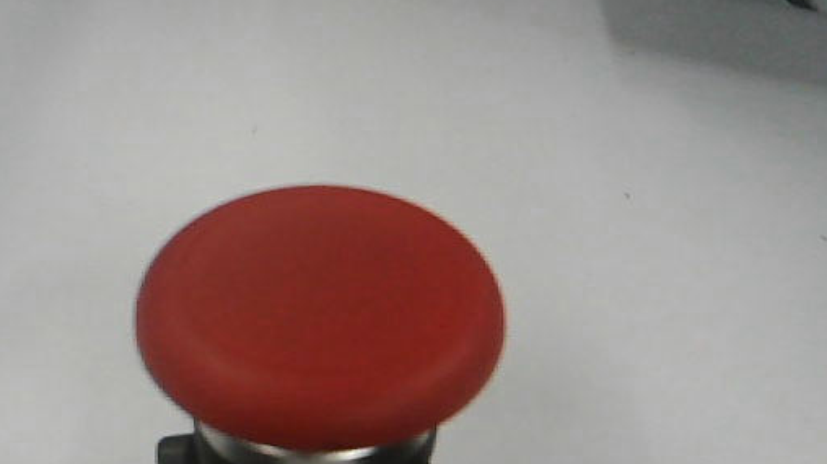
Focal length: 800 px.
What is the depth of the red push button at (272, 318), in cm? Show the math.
Real size ≈ 3.7 cm
Opposite edges: (137, 318), (503, 318)
Apparent size = 503 - 137 = 366 px
Depth = focal length · real size / apparent size = 800 · 3.7 / 366 = 8.1 cm
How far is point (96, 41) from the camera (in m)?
0.240
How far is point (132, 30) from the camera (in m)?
0.246
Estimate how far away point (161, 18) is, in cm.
25.3
